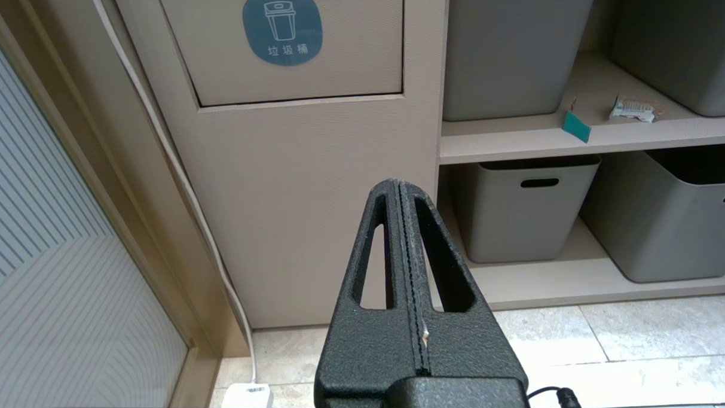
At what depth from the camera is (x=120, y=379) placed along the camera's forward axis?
571mm

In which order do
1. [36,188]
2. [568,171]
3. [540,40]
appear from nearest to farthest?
[36,188]
[540,40]
[568,171]

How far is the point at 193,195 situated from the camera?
58.3 cm

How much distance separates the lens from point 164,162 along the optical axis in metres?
0.549

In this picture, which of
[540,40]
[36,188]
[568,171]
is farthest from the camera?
[568,171]

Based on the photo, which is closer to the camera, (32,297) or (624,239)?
(32,297)

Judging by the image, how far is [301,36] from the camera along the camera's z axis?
0.498 meters

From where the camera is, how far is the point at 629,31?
2.716ft

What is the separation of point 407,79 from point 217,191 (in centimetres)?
34.9

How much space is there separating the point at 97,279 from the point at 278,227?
0.906ft

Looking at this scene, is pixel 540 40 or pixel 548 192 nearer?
pixel 540 40

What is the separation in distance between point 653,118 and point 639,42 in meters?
0.242

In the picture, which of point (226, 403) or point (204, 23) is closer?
point (204, 23)

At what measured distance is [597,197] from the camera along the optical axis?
37.16 inches

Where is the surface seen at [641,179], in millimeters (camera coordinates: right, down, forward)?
(572, -51, 785)

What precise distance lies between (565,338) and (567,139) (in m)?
0.439

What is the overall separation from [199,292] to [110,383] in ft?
0.700

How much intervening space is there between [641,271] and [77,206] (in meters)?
1.049

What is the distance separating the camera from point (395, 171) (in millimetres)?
620

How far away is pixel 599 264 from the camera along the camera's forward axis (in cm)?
91.9

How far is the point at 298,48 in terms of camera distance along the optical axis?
0.508 metres

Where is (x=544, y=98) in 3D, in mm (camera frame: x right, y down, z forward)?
(320, -185, 679)

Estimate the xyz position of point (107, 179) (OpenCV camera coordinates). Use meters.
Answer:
(-0.341, -0.033, 0.516)
